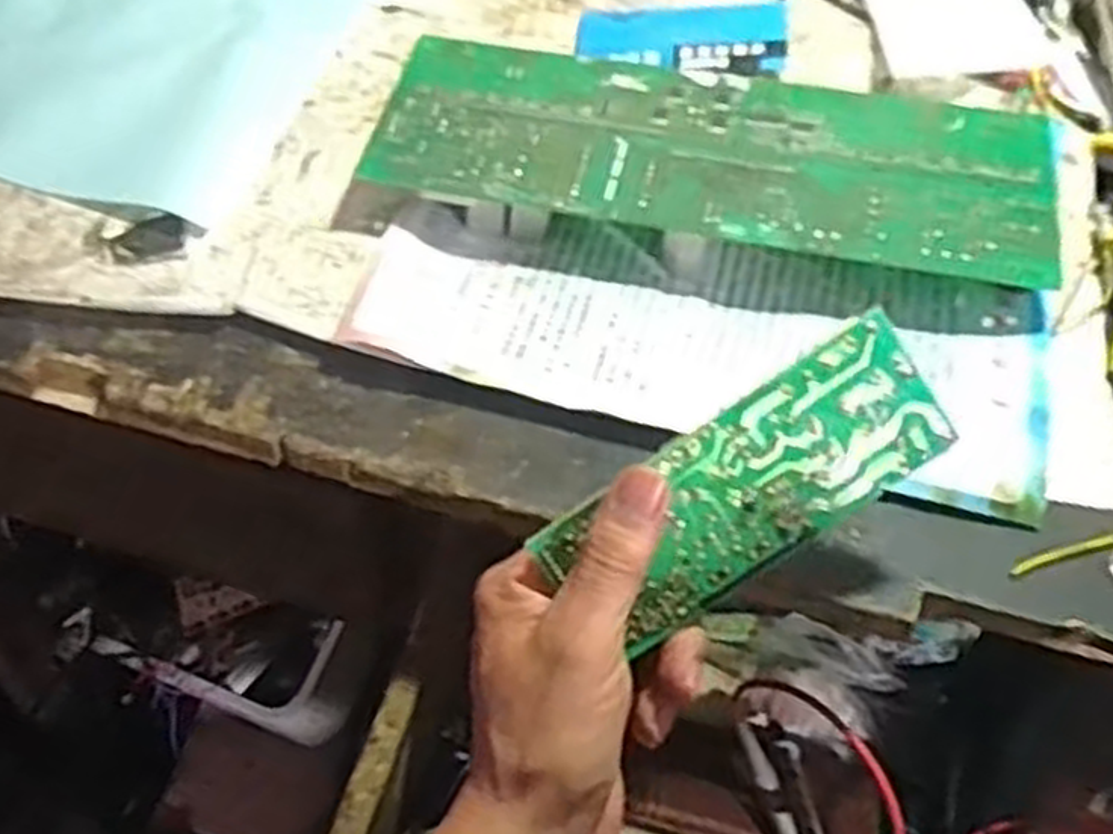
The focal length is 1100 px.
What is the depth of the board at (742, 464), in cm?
37.3
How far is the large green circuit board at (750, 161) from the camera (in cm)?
50.5
